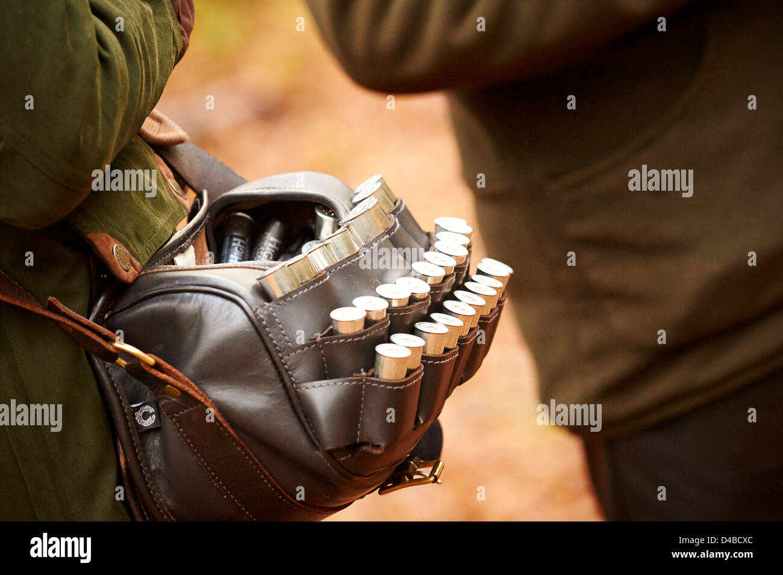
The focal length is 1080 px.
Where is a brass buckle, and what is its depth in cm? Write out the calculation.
Location: (412, 475)
Edges: (378, 489), (442, 465)
Apparent span = sqrt((442 - 378)^2 + (489 - 465)^2) = 68 px
Physical span ≈ 4.2 cm
Distance from the camera = focal length * physical span / apparent span = 1080 * 4.2 / 68 = 66.7 cm
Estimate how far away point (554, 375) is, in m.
0.832
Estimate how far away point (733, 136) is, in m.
0.695
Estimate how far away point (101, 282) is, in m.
0.599
